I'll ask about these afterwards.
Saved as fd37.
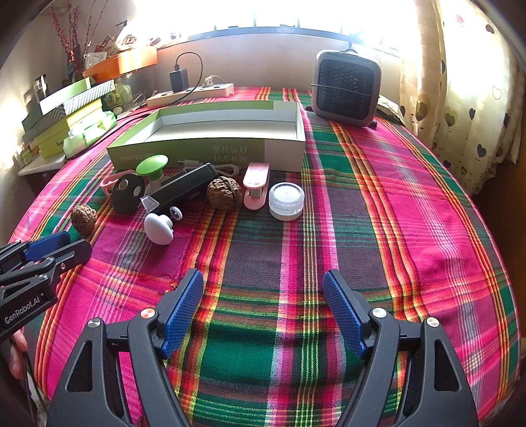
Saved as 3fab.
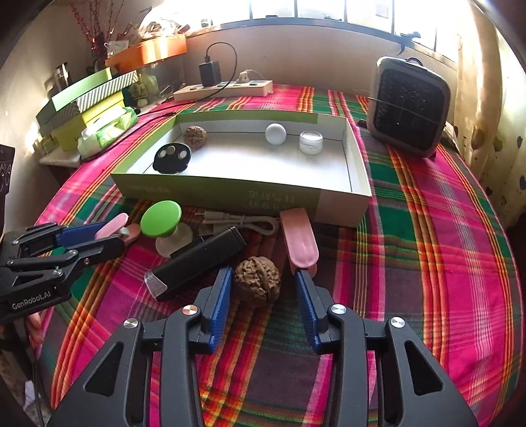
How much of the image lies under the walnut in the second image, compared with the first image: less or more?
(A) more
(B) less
B
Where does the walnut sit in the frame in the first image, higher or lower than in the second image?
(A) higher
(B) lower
A
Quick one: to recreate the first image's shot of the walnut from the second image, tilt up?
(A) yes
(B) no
B
